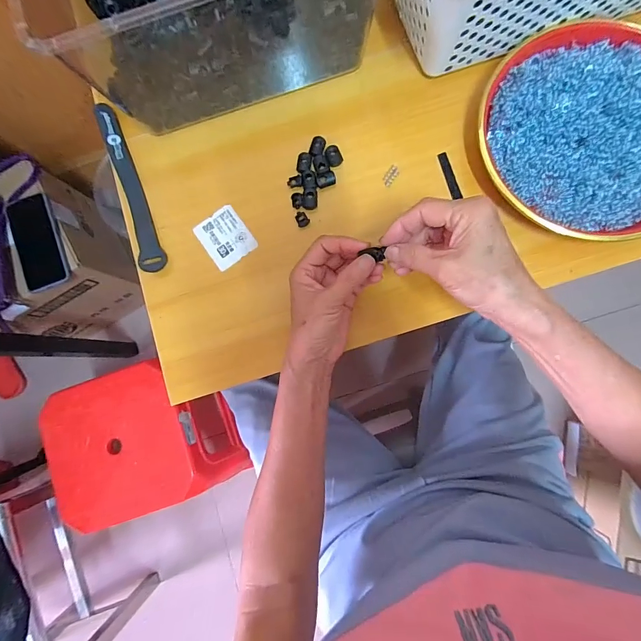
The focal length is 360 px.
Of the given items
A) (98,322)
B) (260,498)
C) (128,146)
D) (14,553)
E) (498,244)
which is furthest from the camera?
(98,322)

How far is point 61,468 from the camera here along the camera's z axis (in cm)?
60.5

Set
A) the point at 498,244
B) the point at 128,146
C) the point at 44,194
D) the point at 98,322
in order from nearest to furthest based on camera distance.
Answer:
the point at 498,244
the point at 128,146
the point at 44,194
the point at 98,322

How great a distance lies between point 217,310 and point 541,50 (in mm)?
422

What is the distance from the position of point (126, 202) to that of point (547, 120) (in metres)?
0.44

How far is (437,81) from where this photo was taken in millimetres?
387

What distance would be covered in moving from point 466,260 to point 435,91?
24.2 centimetres

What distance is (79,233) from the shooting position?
712mm

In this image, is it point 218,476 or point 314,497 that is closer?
point 314,497

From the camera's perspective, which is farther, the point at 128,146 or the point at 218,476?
the point at 218,476

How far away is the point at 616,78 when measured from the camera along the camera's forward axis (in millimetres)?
348

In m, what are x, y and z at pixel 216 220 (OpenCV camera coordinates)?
(-0.113, -0.108, 0.393)

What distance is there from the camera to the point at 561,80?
0.35 m

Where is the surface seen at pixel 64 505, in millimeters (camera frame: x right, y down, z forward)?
(-426, 308, 605)

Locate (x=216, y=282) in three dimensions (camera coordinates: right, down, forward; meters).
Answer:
(-0.110, -0.040, 0.384)

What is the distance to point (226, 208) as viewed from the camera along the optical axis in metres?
0.39

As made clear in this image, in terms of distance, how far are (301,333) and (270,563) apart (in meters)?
0.19

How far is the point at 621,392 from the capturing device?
25.8 centimetres

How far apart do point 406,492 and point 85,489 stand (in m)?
0.53

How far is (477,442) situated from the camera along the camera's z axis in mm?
491

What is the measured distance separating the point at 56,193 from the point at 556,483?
937mm

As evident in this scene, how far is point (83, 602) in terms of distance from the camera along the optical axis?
2.624 ft

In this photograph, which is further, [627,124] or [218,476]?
[218,476]
